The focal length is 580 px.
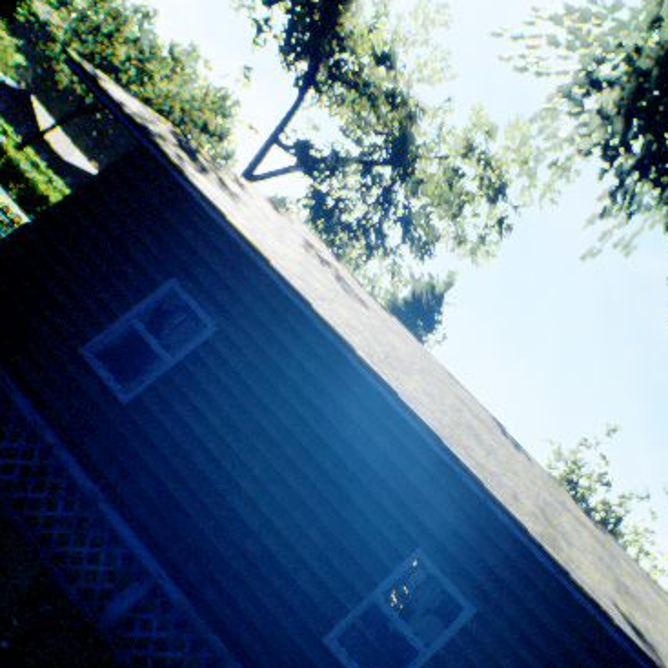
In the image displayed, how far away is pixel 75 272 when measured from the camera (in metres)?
8.93

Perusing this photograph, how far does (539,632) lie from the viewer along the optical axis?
640cm

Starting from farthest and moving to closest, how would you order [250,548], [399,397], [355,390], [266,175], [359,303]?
[266,175] → [359,303] → [355,390] → [250,548] → [399,397]

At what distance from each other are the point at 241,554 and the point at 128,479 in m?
1.77

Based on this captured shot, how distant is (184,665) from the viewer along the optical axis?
692 cm

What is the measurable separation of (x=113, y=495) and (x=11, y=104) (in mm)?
94261

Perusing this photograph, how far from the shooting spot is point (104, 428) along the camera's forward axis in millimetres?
8031

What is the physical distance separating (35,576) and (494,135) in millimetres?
23140

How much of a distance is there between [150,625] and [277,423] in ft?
11.9

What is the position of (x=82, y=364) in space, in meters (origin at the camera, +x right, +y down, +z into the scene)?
(-3.30, 0.48, 8.40)

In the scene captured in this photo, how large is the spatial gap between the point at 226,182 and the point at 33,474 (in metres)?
5.14

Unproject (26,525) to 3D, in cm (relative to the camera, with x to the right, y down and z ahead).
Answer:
(-396, 255, 804)

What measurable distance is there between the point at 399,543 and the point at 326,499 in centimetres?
108

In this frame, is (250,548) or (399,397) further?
(250,548)

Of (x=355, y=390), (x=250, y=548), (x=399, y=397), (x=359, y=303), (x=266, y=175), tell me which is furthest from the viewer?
(x=266, y=175)

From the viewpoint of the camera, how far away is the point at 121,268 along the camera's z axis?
8.86m

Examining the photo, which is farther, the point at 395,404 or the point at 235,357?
the point at 235,357

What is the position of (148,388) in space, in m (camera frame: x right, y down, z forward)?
(-2.41, 0.78, 8.16)

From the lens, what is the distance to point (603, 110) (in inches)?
312

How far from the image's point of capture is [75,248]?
9061mm

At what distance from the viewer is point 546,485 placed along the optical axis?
33.0 ft

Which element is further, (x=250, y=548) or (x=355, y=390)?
(x=355, y=390)

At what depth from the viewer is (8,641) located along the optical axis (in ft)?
19.2
